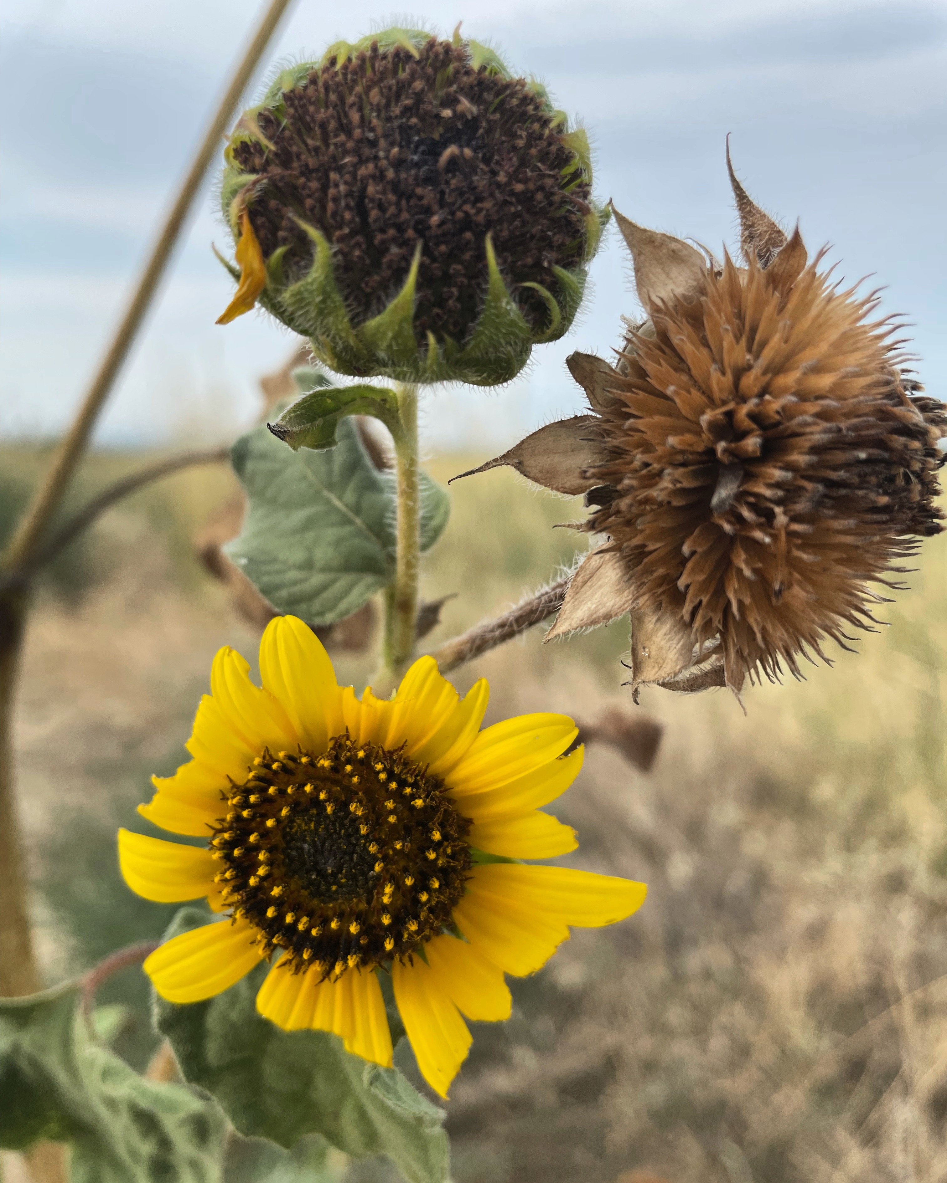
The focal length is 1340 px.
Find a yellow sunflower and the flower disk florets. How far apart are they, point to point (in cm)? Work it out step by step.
Yellow sunflower: pixel (364, 851), depth ≈ 16.2 cm
Flower disk florets: pixel (414, 207), depth ≈ 14.6 cm
Gap across the image ≈ 7.4 cm
Depth gap = 16.2 - 14.6 = 1.6 cm
Total distance = √(gap across the image² + depth gap²) = √(7.4² + 1.6²) = 7.6 cm
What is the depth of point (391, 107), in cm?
14.9
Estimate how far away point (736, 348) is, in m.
0.15
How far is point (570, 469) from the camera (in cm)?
16.1
